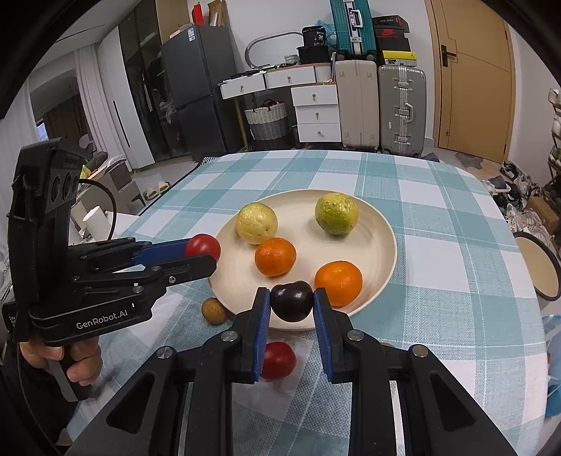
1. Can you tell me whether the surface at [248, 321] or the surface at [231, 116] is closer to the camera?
the surface at [248, 321]
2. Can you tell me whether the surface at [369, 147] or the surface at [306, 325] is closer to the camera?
the surface at [306, 325]
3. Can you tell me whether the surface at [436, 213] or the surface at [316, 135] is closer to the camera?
the surface at [436, 213]
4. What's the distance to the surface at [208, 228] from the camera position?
about 31.1 cm
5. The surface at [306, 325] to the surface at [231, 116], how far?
about 264.4 cm
